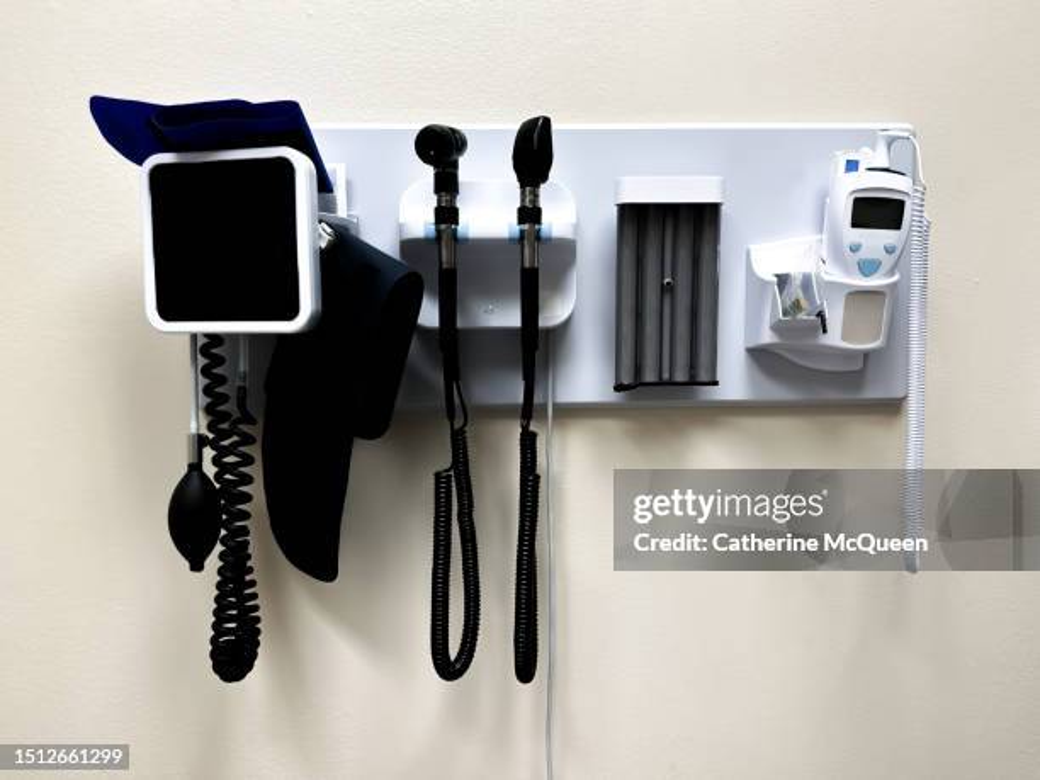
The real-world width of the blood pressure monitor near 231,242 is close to 6 inches.
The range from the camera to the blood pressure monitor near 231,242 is 29 inches.
